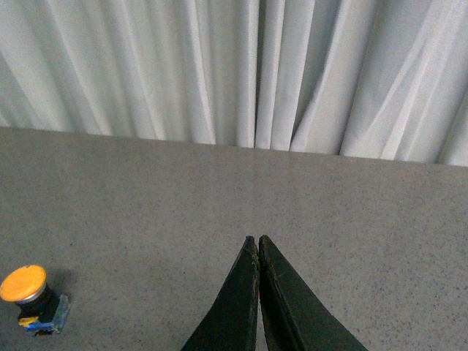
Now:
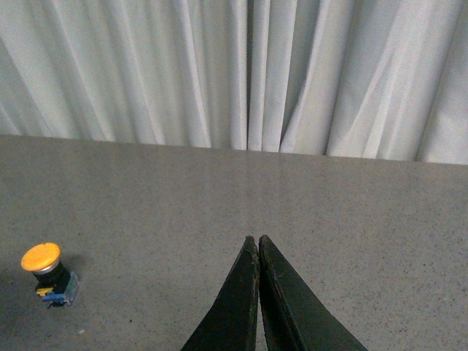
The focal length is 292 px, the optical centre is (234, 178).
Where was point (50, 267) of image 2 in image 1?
[34, 294]
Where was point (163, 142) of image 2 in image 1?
[163, 136]
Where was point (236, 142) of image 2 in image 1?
[243, 138]
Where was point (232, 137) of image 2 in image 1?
[238, 133]
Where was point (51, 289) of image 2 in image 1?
[36, 318]
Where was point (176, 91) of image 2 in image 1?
[178, 82]
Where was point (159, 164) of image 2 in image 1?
[159, 163]
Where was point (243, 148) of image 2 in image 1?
[251, 146]
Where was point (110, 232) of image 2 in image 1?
[106, 242]
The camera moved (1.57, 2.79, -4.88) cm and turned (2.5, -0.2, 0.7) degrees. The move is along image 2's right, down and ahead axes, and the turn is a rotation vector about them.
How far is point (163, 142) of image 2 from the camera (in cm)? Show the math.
In image 1: (163, 136)
Lens distortion: small
Corrected for the turn = (163, 136) rotated by (-2.5, 0.2, -0.7) degrees = (164, 150)
Parallax in y = 150 − 142 = 8 px, too small to triangulate
Depth by eye ≈ 74.0 cm
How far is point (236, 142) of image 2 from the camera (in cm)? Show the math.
In image 1: (243, 138)
Lens distortion: small
Corrected for the turn = (243, 138) rotated by (-2.5, 0.2, -0.7) degrees = (244, 151)
Parallax in y = 151 − 142 = 9 px, too small to triangulate
Depth by eye ≈ 69.0 cm
